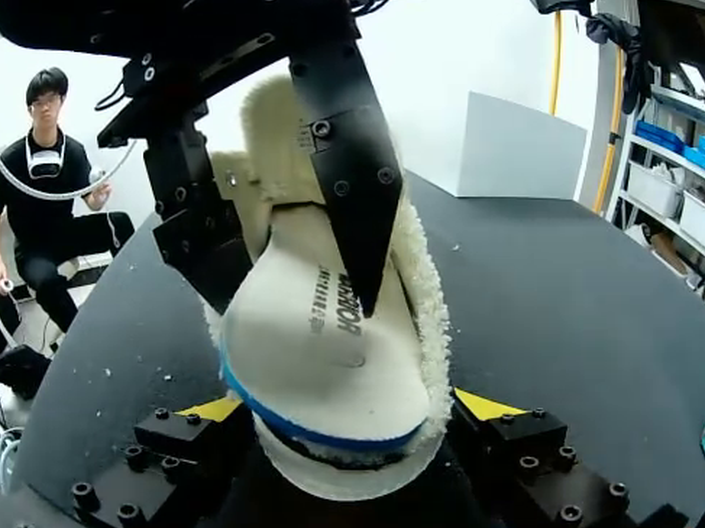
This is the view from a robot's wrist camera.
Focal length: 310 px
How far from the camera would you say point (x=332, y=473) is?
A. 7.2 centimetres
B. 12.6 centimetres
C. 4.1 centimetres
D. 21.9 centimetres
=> A.
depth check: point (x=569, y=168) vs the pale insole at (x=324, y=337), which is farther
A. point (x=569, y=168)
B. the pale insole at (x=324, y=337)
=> A.
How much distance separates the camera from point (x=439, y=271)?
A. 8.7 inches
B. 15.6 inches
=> A.
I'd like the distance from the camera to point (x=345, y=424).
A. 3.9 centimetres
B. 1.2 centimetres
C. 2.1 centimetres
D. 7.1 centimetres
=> D.
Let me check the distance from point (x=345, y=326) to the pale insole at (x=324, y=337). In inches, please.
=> 0.3 inches
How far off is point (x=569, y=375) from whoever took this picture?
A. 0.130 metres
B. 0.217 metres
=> A.
